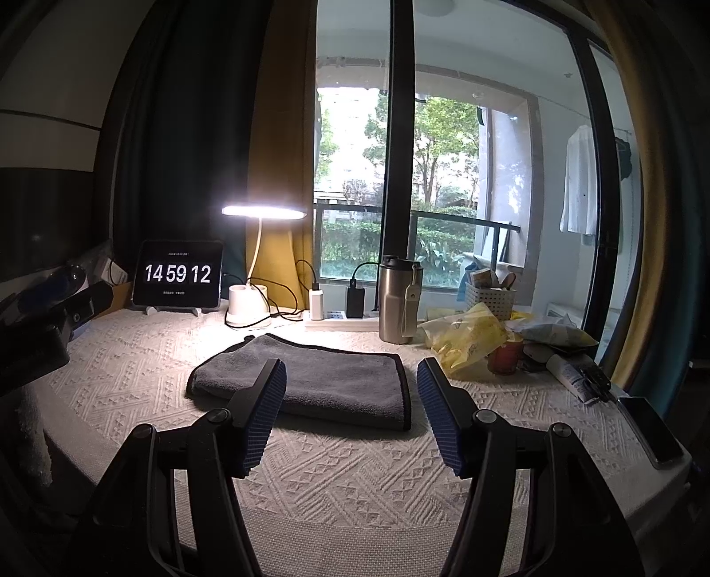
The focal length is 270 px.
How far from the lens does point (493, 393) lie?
34.3 cm

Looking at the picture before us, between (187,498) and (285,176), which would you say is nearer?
(187,498)

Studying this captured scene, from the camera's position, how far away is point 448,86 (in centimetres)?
171.8

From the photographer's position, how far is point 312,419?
29.2cm

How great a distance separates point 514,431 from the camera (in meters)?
0.065

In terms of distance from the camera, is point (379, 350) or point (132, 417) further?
point (379, 350)

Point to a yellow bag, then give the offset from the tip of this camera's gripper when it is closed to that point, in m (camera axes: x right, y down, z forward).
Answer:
(466, 337), offset (0.175, 0.037, 0.261)

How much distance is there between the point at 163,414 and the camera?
247 mm

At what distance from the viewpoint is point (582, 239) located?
141.3 cm

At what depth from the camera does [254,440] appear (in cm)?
7.5

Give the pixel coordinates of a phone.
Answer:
[650,431]

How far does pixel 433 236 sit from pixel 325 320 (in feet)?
6.633

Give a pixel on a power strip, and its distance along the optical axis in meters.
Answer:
(337, 320), 0.586 meters

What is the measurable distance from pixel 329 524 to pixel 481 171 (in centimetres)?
286.3

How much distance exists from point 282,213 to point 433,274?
2.202 meters

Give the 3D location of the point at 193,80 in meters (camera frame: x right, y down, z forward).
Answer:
(-0.442, -0.587, 0.499)

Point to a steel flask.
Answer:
(397, 306)

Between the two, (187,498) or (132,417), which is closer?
(187,498)

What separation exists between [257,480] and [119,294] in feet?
2.023

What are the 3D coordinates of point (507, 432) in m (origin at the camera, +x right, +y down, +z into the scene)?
(0.047, 0.043, 0.065)

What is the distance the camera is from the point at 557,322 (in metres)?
0.413
